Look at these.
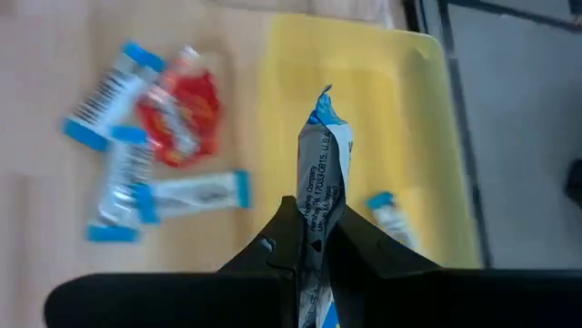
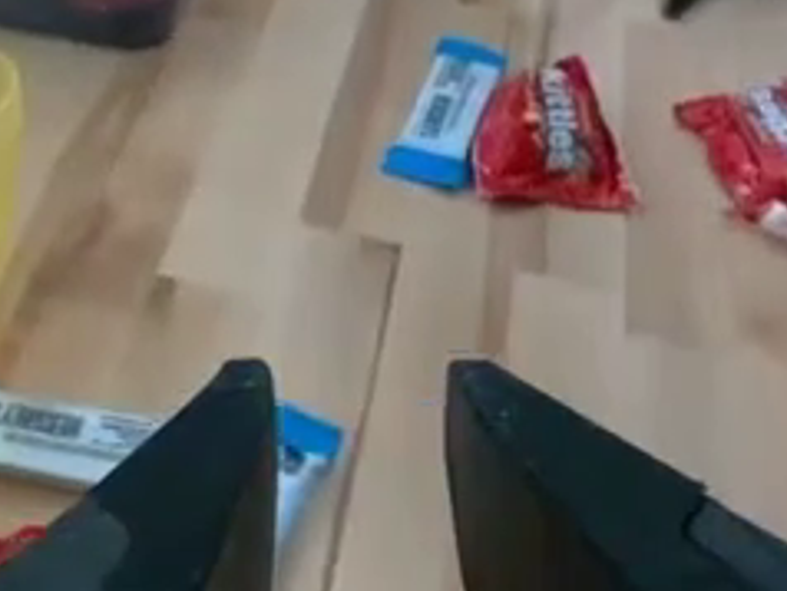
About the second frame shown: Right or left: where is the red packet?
right
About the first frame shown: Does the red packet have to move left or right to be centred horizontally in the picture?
right
